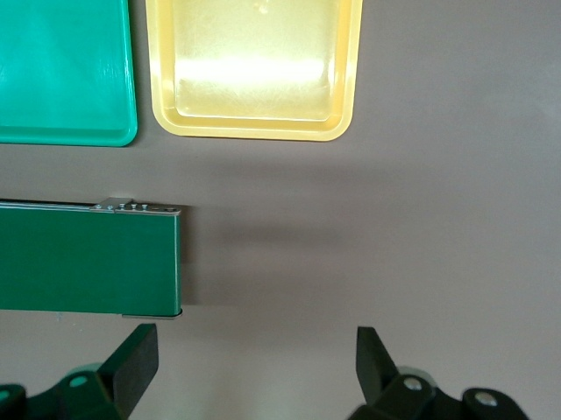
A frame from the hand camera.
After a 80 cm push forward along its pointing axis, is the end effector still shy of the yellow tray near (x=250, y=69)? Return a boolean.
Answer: false
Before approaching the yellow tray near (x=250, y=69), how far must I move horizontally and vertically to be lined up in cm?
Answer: 3.0 cm left and 21.7 cm up
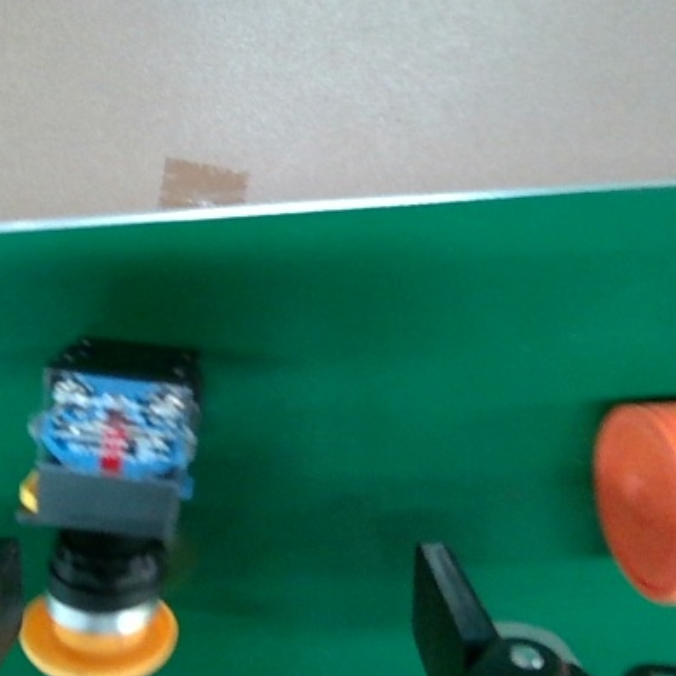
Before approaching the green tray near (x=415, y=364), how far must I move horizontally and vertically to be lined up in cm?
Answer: 4.9 cm right and 4.6 cm up
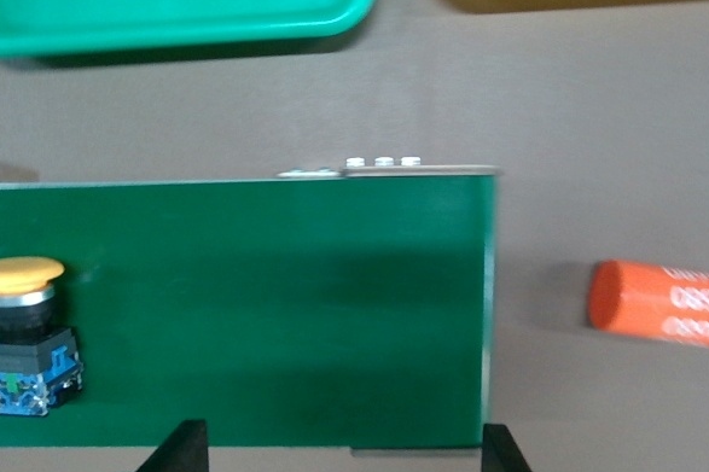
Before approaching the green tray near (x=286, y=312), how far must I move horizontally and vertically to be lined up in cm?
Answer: 3.8 cm left and 2.5 cm up
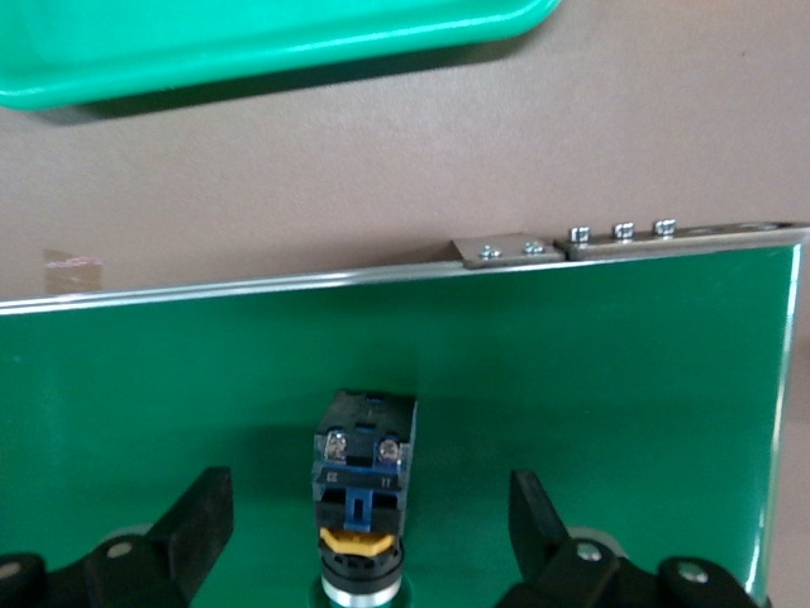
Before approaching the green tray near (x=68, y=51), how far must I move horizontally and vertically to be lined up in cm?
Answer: 14.0 cm left and 16.6 cm up
